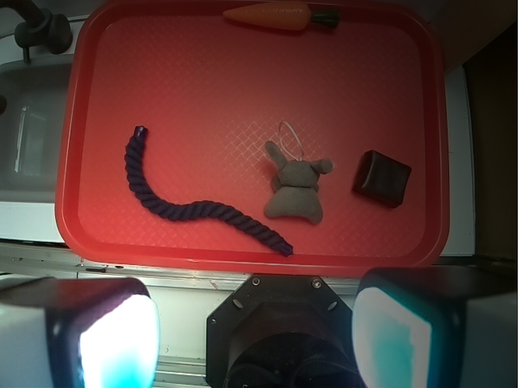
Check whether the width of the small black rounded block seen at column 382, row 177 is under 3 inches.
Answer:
yes
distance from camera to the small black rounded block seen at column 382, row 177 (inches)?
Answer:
10.4
